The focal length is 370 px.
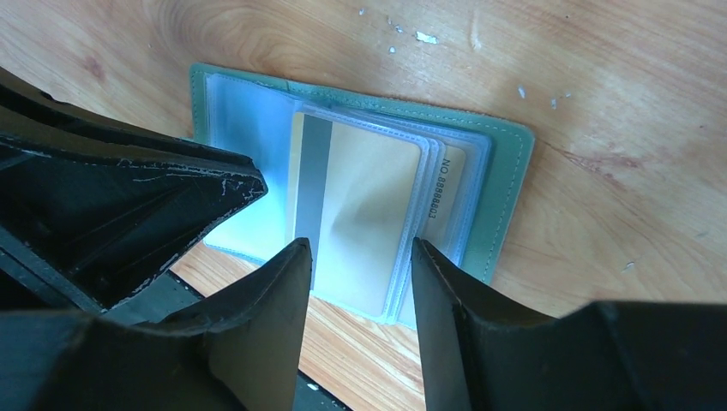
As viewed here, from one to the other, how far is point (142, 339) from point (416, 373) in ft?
0.594

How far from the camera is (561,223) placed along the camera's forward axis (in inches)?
5.31

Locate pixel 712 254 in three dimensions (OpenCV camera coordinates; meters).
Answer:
(0.115, 0.017, 0.118)

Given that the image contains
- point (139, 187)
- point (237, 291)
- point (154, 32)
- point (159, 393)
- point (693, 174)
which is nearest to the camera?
point (159, 393)

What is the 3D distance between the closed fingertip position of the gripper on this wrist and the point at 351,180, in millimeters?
28

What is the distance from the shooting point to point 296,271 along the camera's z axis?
118mm

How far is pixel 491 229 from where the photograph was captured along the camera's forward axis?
0.145 metres

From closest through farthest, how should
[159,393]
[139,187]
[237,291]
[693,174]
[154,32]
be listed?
[159,393], [237,291], [693,174], [139,187], [154,32]

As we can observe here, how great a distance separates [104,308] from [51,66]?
0.191 metres

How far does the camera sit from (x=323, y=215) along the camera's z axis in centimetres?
16.9

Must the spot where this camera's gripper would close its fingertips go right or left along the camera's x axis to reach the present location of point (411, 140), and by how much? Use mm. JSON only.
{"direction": "right", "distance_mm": 20}

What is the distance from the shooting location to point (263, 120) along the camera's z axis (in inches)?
6.82

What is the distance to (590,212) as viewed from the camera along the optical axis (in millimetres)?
129

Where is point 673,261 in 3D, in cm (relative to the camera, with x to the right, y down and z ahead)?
(10.7, 2.0, 12.4)

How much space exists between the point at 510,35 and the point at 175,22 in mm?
152

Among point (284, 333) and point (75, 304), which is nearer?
point (284, 333)

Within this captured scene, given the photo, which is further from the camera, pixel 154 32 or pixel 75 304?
pixel 154 32

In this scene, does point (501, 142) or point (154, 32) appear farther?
point (154, 32)

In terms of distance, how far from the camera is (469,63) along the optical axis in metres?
0.128

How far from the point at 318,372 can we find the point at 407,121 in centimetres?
17.3

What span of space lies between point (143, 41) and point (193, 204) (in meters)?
0.102

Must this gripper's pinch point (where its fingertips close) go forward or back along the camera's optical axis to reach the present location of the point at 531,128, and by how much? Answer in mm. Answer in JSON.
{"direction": "back", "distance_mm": 22}

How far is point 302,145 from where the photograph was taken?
6.25 inches

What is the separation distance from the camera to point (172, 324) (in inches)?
2.57

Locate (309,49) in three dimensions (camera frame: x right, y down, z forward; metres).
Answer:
(-0.021, -0.064, 0.151)

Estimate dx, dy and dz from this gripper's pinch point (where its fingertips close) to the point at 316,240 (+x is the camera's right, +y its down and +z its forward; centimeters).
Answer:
(-2.0, 0.0, 2.8)

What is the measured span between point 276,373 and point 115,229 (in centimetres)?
8.6
